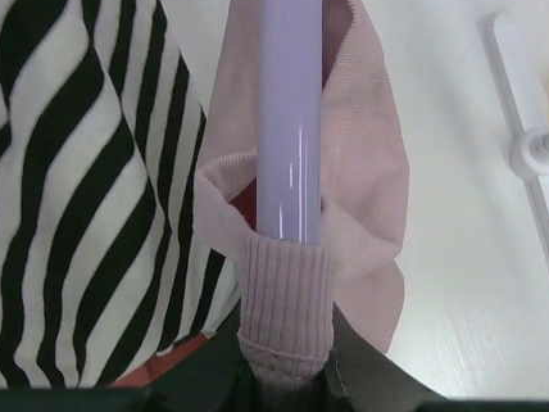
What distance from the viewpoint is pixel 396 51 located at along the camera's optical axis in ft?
2.056

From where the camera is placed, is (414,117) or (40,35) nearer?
(40,35)

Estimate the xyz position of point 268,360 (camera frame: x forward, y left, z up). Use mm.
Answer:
(91, 1, -28)

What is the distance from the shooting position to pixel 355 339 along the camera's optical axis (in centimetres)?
10.2

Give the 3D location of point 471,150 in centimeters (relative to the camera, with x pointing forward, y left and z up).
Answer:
(58.6, -23.1, 6.4)

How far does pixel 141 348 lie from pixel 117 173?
0.423ft

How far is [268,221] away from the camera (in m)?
0.094

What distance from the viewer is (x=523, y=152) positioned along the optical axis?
56.0 centimetres

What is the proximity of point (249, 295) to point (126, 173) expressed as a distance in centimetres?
24.2

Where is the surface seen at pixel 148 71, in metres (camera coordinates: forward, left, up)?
(0.355, 0.087, 0.093)

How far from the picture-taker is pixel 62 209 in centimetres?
29.6

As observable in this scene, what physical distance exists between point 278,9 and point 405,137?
518 mm

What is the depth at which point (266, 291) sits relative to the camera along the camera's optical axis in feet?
0.299

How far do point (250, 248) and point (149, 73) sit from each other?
0.294 m

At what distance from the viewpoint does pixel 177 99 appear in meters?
0.393

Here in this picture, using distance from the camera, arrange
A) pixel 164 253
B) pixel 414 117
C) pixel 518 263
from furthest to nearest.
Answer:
1. pixel 414 117
2. pixel 518 263
3. pixel 164 253

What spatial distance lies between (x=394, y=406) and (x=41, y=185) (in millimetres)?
261

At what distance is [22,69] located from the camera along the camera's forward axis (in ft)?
0.844

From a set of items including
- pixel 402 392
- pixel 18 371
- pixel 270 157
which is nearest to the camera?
pixel 402 392

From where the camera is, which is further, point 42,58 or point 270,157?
point 42,58

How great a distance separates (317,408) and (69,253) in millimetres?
253

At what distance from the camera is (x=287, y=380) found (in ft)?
0.295

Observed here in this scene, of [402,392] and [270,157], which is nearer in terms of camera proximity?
[402,392]
